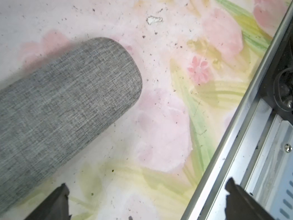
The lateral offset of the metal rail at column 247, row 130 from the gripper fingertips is 4.6 inches to the right.
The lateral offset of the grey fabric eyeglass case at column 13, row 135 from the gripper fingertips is 3.2 inches to the left.
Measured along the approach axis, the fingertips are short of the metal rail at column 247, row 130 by 4.6 inches.
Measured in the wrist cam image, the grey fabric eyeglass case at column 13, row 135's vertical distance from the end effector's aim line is 0.6 inches up.
